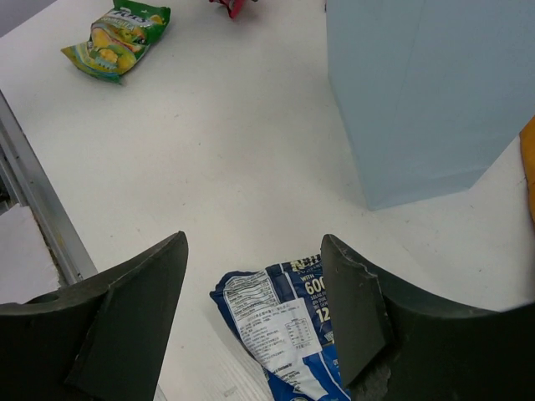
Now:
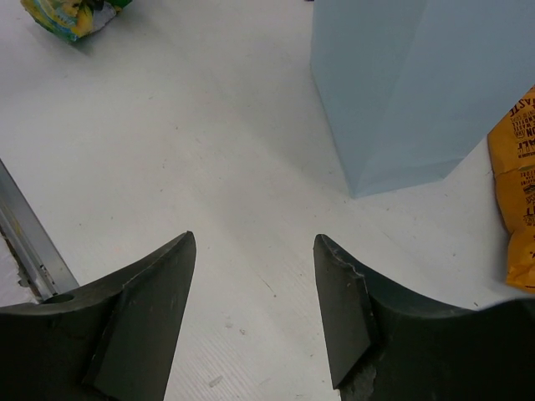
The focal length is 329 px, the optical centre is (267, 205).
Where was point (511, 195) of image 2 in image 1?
out of view
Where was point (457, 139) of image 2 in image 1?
[476, 148]
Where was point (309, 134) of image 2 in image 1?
[327, 146]
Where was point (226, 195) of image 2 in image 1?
[245, 208]
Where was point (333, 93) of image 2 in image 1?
[348, 106]
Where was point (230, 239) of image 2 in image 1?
[247, 251]
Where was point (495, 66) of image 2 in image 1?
[504, 74]
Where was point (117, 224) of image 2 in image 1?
[144, 236]
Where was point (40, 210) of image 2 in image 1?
[78, 223]
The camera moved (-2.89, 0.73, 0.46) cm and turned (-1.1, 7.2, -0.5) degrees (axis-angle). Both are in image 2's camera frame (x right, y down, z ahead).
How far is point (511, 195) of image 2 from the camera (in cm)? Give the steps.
In image 1: out of view, so can't triangulate
Depth ≈ 34.0 cm
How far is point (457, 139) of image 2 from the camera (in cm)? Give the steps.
In image 1: (476, 148)
Lens distortion: small
Without the rotation = (476, 148) rotated by (1.1, -7.2, 0.5) degrees = (423, 147)
Disparity in x = 423 − 457 = -34 px
Pixels from centre = 423 − 267 = 156 px
Depth = (focal length × move right − pixels from centre × move ahead) ÷ disparity = (329 × (-2.89) − 156 × 0.46) ÷ (-34) = (-950.81 − 71.76) ÷ (-34) = -1022.57 ÷ (-34) = 30.1 cm
